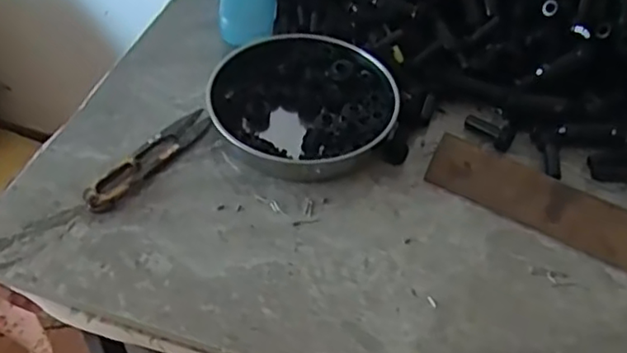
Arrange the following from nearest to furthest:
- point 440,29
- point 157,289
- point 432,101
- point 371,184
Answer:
point 157,289 → point 371,184 → point 432,101 → point 440,29

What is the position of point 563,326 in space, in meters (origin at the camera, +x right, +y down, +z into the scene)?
(0.153, 0.092, 0.386)

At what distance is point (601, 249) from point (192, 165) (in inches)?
11.35

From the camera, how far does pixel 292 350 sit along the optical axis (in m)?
0.36

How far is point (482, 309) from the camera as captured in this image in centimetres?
38.9

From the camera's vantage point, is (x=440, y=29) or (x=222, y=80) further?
(x=440, y=29)

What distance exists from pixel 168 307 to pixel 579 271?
26.5 cm

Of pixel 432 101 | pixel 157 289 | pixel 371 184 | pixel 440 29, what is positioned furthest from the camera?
pixel 440 29

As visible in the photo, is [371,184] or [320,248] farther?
[371,184]

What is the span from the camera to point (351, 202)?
1.460ft

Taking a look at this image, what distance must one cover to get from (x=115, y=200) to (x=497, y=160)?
0.27 metres

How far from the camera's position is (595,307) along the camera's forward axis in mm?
398

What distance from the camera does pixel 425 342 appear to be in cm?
37.4

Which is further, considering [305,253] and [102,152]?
[102,152]

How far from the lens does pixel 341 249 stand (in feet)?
1.36

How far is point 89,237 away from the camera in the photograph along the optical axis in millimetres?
412

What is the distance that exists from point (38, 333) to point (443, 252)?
329 millimetres

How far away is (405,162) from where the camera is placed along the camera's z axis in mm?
473

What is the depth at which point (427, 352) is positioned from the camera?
0.37m

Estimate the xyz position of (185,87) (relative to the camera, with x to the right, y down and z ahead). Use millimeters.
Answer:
(-107, -75, 526)

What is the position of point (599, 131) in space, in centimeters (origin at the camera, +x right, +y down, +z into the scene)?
(21.9, -3.4, 48.3)

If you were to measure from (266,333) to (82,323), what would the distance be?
116mm
